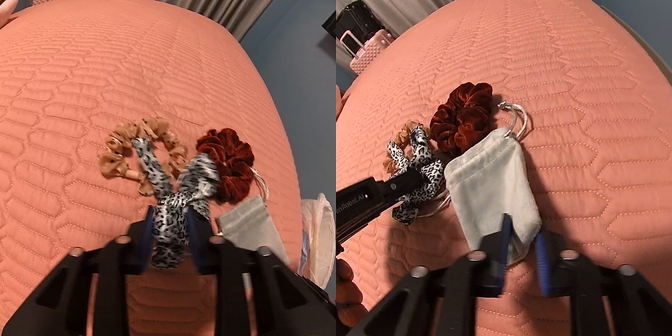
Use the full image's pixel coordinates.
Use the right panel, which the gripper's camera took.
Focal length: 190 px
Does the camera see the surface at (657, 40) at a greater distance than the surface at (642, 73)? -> yes
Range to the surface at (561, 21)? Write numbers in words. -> one hundred ninety-four millimetres
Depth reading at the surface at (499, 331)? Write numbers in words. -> eighty-nine millimetres
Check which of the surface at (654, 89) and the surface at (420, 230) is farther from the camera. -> the surface at (420, 230)
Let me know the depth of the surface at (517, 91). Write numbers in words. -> one hundred fifty-nine millimetres
